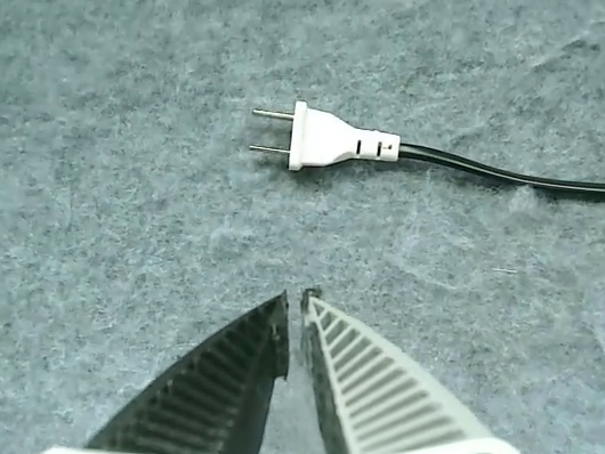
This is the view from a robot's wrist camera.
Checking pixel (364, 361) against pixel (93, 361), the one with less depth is pixel (364, 361).
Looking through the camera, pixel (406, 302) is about 7.4 inches away.
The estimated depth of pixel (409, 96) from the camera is 7.3 inches.
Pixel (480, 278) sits 7.3 inches from the camera.
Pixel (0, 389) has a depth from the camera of 8.0 inches.
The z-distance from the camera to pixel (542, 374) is 7.2 inches.
